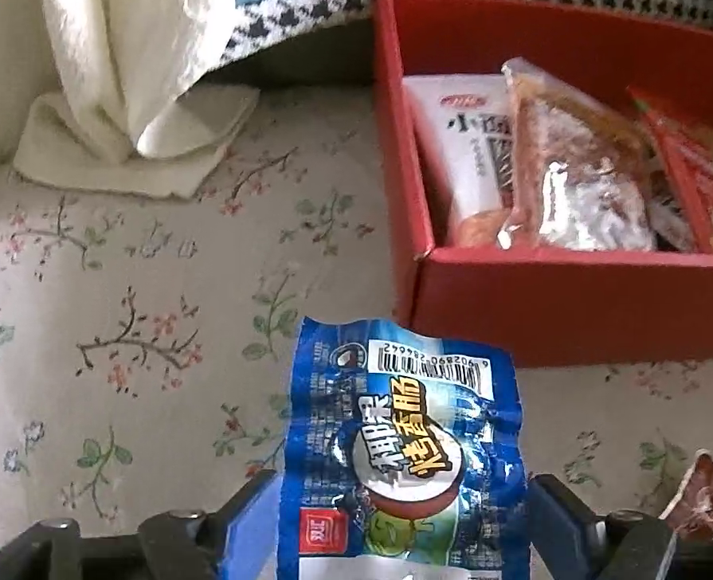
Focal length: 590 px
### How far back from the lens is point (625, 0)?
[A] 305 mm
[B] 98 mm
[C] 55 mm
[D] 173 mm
[A] 305 mm

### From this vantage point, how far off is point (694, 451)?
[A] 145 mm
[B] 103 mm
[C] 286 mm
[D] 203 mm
[D] 203 mm

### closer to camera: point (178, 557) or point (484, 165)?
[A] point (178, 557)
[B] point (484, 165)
[A] point (178, 557)

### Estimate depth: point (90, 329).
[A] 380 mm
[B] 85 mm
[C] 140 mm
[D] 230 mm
[D] 230 mm

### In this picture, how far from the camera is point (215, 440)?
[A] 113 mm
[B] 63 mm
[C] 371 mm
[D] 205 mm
[D] 205 mm

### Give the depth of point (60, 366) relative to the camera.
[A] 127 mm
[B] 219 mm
[B] 219 mm

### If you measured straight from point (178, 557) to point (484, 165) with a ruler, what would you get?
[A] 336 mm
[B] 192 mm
[B] 192 mm

